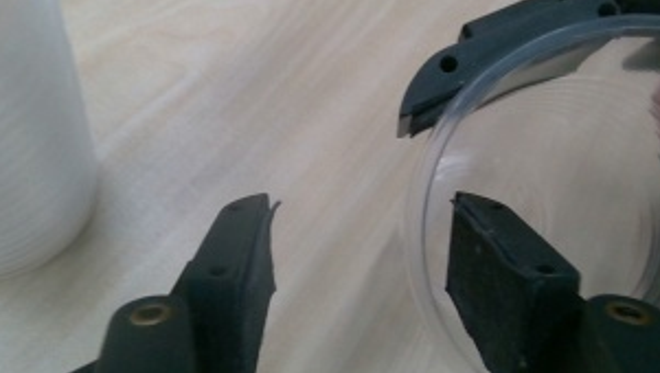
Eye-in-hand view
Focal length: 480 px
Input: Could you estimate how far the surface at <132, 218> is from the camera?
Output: 17.0 cm
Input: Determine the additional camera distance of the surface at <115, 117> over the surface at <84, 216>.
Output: 2.5 cm
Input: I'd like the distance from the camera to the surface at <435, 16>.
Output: 27.3 cm
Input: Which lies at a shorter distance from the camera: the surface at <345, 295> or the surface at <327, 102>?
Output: The surface at <345, 295>
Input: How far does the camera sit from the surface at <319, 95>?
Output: 22.2 cm
